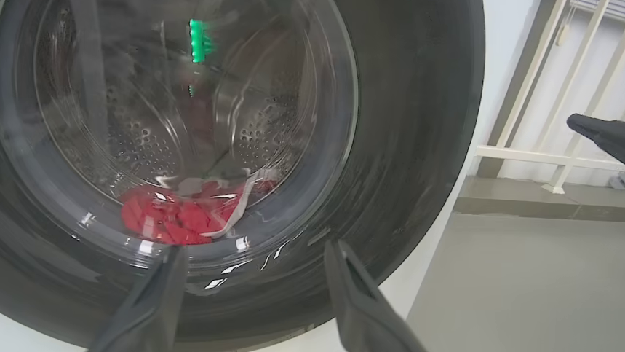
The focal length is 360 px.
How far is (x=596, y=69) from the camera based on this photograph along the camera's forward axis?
1.521 m

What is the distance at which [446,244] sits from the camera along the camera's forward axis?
1227mm

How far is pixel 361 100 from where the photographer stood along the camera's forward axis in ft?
1.048

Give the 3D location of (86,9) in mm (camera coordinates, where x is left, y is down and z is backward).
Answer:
(185, -139, -281)

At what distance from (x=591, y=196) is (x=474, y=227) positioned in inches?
26.38

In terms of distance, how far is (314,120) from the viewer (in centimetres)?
36.5

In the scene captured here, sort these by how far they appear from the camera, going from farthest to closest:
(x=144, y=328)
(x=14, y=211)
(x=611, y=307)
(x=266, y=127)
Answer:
(x=611, y=307) → (x=266, y=127) → (x=14, y=211) → (x=144, y=328)

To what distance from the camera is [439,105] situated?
310 millimetres

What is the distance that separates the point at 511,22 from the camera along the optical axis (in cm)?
35.4

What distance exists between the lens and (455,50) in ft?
0.959

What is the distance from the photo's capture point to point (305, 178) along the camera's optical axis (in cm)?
39.4

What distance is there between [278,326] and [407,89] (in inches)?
10.29

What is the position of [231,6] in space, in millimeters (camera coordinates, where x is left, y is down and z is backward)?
(68, -142, -305)

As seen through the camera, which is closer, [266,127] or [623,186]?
[266,127]

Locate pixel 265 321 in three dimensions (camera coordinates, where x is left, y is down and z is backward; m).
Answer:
(0.049, 0.154, -0.355)

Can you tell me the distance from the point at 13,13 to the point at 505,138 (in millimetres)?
1664

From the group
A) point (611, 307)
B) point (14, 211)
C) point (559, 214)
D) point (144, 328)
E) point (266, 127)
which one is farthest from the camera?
point (559, 214)

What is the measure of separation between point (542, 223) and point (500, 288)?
2.111 ft

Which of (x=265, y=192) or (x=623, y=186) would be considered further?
(x=623, y=186)

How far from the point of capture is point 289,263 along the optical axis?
0.361m

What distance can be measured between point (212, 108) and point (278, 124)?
70 mm

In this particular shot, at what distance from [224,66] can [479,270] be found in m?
1.049
